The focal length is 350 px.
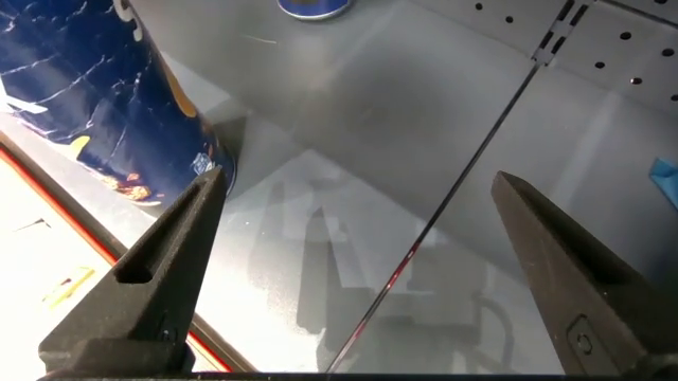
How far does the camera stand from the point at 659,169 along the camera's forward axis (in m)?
0.237

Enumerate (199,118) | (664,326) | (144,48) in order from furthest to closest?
1. (199,118)
2. (144,48)
3. (664,326)

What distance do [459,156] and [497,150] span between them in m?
0.029

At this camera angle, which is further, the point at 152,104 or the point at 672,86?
the point at 672,86

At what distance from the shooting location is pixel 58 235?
0.231m

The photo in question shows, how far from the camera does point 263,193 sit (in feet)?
0.798

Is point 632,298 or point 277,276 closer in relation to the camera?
point 632,298

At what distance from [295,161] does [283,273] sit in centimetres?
8.2

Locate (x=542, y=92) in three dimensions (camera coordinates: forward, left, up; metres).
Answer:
(0.272, -0.165, 0.077)

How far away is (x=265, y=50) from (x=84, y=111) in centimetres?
20.0

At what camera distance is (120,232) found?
0.232 meters

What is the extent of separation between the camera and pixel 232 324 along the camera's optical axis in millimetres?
209

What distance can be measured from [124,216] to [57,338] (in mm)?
200

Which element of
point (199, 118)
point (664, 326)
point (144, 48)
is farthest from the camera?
point (199, 118)

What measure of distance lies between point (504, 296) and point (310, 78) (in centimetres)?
21.4

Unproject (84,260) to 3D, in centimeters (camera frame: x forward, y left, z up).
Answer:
(22.3, 16.4, -4.7)

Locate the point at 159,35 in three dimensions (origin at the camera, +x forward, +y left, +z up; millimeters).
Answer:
(318, 163, 143)

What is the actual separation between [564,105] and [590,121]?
2.2 centimetres

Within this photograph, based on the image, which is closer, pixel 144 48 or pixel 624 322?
pixel 624 322

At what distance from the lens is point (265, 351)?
20.1cm

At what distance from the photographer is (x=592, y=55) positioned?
0.827 feet

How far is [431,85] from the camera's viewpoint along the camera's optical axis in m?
0.280

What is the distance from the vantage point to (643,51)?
0.763ft
